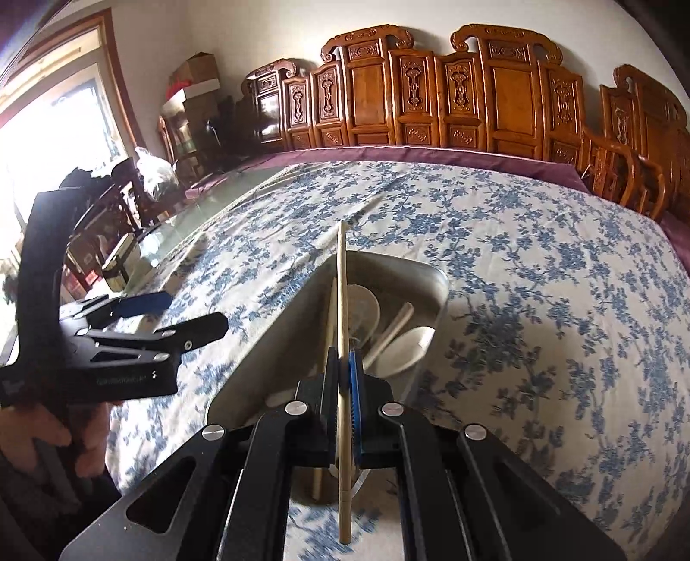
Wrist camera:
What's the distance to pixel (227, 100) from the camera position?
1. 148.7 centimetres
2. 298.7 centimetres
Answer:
1
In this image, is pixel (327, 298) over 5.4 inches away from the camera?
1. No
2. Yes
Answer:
2
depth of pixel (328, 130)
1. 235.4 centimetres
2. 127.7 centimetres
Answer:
2
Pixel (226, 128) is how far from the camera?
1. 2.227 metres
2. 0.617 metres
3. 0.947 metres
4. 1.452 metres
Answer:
4
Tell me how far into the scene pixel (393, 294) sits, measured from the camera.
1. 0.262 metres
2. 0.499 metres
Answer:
1
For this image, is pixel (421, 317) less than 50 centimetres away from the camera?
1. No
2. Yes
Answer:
2
